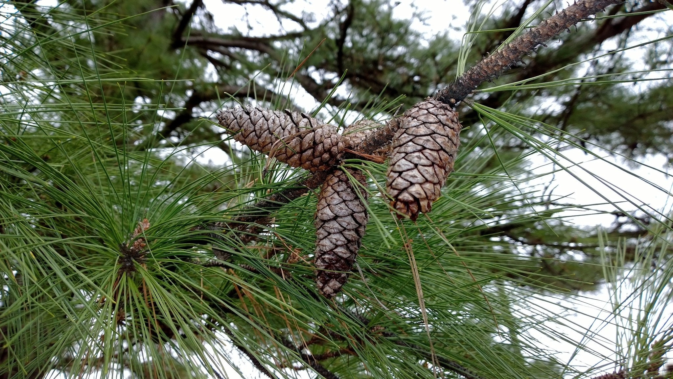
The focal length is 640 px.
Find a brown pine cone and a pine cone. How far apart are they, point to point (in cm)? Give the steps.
Brown pine cone: pixel (338, 229), depth ~ 48.0 cm
Pine cone: pixel (285, 136), depth ~ 48.9 cm
Gap across the image ~ 8.2 cm
Depth gap = 48.9 - 48.0 = 0.9 cm
Total distance = sqrt(gap across the image**2 + depth gap**2) = sqrt(8.2**2 + 0.9**2) = 8.2 cm
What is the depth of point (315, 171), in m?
0.50
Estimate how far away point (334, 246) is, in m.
0.48
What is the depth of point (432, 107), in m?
0.44
